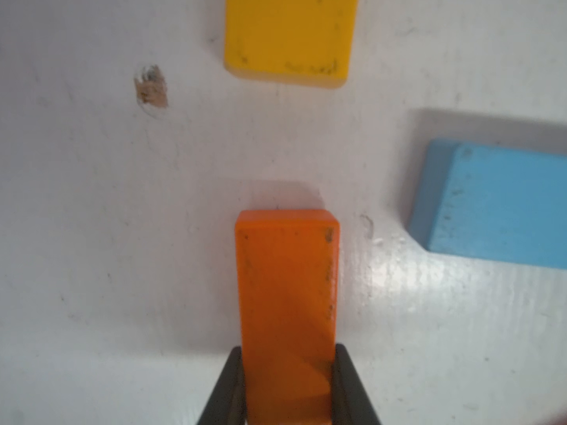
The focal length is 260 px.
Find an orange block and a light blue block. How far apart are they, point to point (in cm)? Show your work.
Orange block: pixel (282, 340), depth ≈ 7.4 cm
Light blue block: pixel (507, 205), depth ≈ 6.8 cm
Gap across the image ≈ 6.8 cm
Depth gap = 7.4 - 6.8 = 0.6 cm
Total distance = sqrt(gap across the image^2 + depth gap^2) = sqrt(6.8^2 + 0.6^2) = 6.8 cm
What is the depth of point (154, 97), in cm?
7.7
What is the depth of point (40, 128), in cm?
8.1
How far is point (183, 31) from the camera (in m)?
0.072
